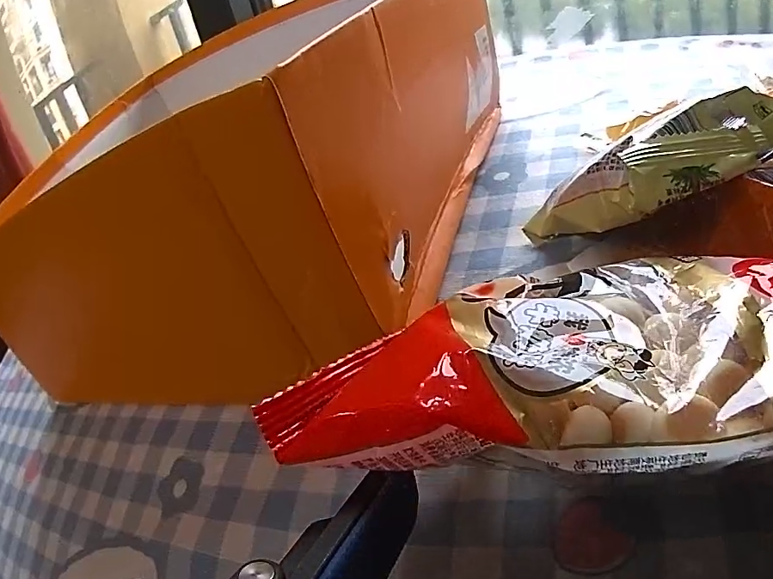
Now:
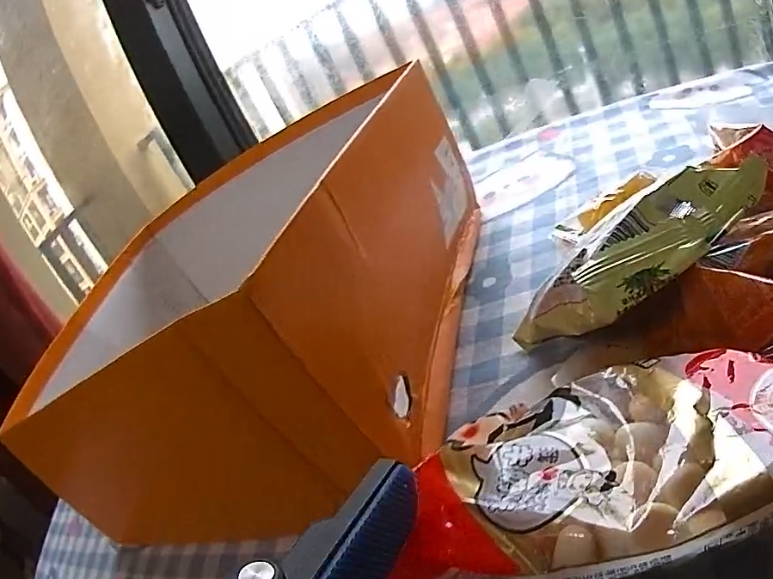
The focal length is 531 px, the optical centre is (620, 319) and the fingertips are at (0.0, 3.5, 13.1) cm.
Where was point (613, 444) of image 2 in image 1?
[645, 328]
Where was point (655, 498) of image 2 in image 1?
[694, 389]
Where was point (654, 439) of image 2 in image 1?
[692, 330]
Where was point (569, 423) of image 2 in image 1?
[600, 296]
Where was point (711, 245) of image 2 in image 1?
[760, 162]
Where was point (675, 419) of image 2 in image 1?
[718, 314]
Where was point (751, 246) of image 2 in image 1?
out of view
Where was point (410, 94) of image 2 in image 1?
out of view
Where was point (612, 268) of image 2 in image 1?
[662, 156]
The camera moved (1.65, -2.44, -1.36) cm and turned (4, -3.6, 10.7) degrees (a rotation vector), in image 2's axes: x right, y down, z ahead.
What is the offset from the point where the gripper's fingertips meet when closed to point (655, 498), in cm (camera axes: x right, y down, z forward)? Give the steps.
In image 1: (694, 389)
Lens distortion: too large to triangulate
Estimated depth ≈ 11.2 cm
Right of the camera = (x - centre x) · depth / focal length = (655 - 620) · 11.2 / 531 = 0.7 cm
Down from the camera = (y - centre y) · depth / focal length = (498 - 319) · 11.2 / 531 = 3.8 cm
From the fingertips = (right, down, depth) - fingertips = (0.7, 3.8, 11.2) - (0.0, 3.5, 13.1) = (0.7, 0.3, -1.9) cm
Between the fingers? yes
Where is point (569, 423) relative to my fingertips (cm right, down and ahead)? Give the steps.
In image 1: (600, 296)
Lens distortion: small
Corrected for the turn = (600, 296) rotated by (-4, 3.6, -10.7) degrees = (633, 334)
Parallax in y = 334 - 423 = -89 px
Pixels from centre = 334 - 319 = 15 px
Depth = (focal length · move down - pixels from centre · move ahead) / parallax = (531 · (-2.44) - 15 · (-1.36)) / (-89) = (-1295.64 - (-20.4)) / (-89) = -1275.24 / (-89) = 14.3 cm
Right of the camera = (x - centre x) · depth / focal length = (569 - 620) · 14.3 / 531 = -1.4 cm
Down from the camera = (y - centre y) · depth / focal length = (423 - 319) · 14.3 / 531 = 2.8 cm
From the fingertips = (right, down, depth) - fingertips = (-1.4, 2.8, 14.3) - (0.0, 3.5, 13.1) = (-1.4, -0.7, 1.2) cm
Between the fingers? maybe
